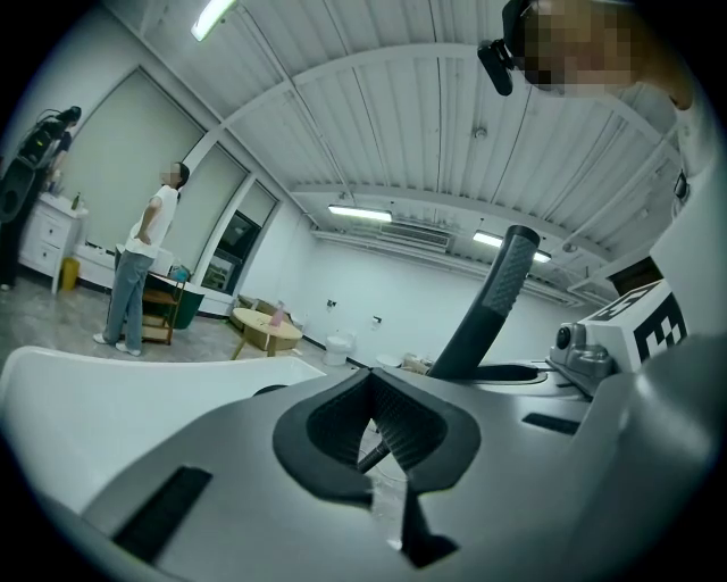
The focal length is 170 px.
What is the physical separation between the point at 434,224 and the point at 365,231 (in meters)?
1.502

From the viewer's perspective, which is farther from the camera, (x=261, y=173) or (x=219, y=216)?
(x=261, y=173)

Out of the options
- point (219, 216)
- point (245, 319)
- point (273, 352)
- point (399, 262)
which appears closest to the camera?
point (245, 319)

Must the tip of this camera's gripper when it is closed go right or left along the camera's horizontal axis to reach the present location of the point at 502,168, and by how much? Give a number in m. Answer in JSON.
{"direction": "right", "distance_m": 1.414}

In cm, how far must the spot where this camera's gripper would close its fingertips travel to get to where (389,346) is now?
334.6

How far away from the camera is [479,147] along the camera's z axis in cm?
120.3

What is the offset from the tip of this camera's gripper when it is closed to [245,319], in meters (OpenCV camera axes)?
(-0.831, 0.162, 0.917)

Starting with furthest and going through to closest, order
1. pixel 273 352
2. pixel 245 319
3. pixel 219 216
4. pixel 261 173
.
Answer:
pixel 261 173, pixel 219 216, pixel 273 352, pixel 245 319

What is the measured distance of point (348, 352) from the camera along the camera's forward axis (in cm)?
313.0

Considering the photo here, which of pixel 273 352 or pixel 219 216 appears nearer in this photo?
pixel 273 352

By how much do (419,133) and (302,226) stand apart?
3155 mm

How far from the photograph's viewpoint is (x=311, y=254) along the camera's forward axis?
4.268m

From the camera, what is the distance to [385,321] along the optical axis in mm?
3388

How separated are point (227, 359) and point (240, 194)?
2465 mm

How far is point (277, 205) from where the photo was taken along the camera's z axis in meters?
3.055

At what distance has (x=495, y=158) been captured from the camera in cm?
122.8

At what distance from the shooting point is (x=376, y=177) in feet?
7.210

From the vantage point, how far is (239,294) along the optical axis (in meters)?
2.615

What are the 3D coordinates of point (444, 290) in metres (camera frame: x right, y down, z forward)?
(1.554, 0.037, 3.225)

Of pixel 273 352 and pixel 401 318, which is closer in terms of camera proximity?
pixel 273 352

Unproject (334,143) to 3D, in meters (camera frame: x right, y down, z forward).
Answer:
(-0.402, -1.842, 1.783)

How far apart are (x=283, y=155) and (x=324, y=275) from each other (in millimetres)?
2625

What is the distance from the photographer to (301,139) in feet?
5.889

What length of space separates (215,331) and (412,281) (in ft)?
11.709

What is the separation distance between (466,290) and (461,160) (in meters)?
2.377

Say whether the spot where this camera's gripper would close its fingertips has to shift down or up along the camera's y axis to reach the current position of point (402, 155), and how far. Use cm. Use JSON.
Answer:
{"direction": "up", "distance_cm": 160.3}

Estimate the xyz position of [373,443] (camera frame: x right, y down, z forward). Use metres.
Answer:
(0.063, 1.416, 1.247)
